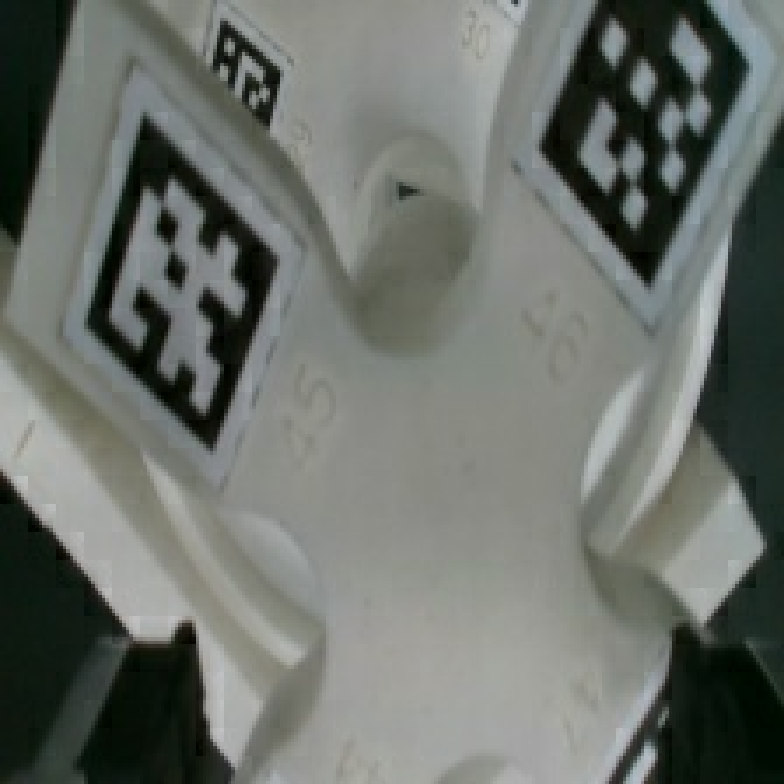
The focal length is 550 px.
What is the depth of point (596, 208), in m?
0.076
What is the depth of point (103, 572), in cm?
19.2
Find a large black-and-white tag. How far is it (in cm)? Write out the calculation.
Location: (187, 285)
Edge pixels: (87, 254), (283, 304)
Span in pixels = sqrt((283 - 87)^2 + (304 - 254)^2) = 202 px
Physical span: about 2.7 cm
Depth = focal length * physical span / span in pixels = 550 * 2.7 / 202 = 7.4 cm
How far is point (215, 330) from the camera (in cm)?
7.8
